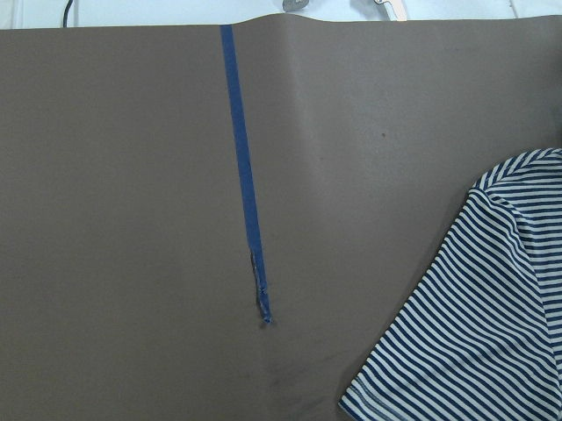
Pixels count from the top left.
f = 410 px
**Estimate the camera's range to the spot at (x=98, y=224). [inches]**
11.4 in

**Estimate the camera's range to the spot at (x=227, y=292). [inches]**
11.4 in

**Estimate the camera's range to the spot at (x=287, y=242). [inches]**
12.1 in

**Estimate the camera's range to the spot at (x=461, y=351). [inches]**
11.8 in

